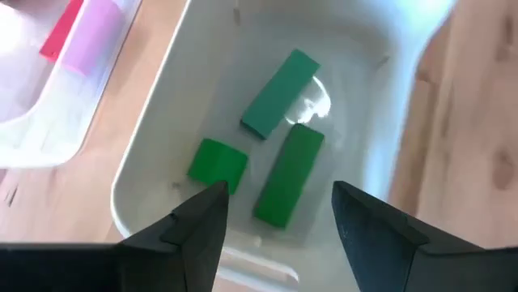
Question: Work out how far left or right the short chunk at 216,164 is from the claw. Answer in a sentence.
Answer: In the left-right direction, the short chunk at 216,164 is displaced from the claw by 4.2 centimetres to the left.

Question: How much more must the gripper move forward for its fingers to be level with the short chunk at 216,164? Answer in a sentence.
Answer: Along the gripper's pointing direction, the short chunk at 216,164 lies ahead of the fingertips by 7.4 centimetres.

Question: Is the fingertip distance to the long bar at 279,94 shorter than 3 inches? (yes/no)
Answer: no

